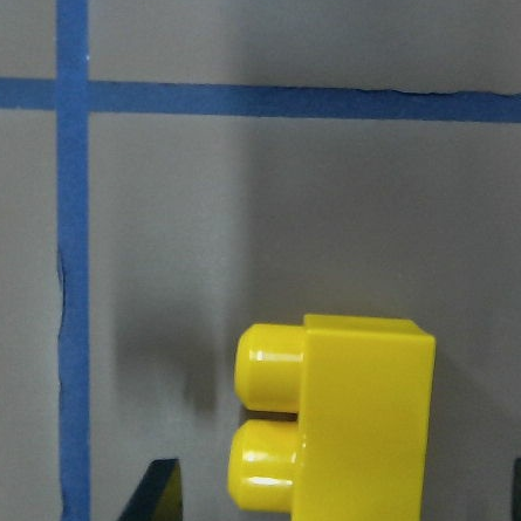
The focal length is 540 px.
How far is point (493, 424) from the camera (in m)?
0.191
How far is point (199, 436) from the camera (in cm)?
18.8
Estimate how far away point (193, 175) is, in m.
0.180
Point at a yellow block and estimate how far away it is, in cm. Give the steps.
Location: (342, 440)
Opposite edges: (244, 423), (427, 435)
Span in the image = √((427 − 244)² + (435 − 423)²) = 183 px
True span ≈ 5.7 cm
Depth = focal length × true span ÷ span in the image = 540 × 5.7 ÷ 183 = 16.8 cm
